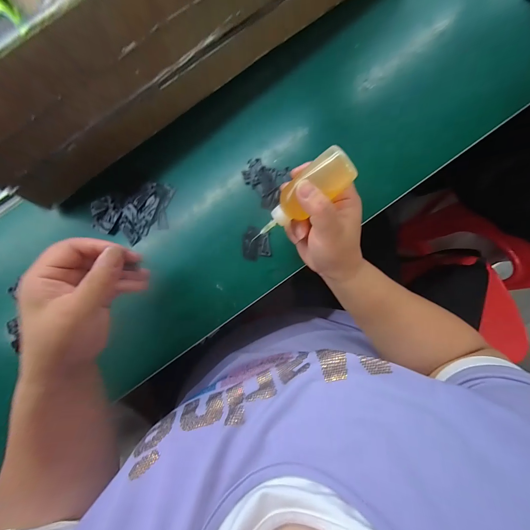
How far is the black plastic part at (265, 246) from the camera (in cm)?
33.4
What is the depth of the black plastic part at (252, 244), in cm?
33.4
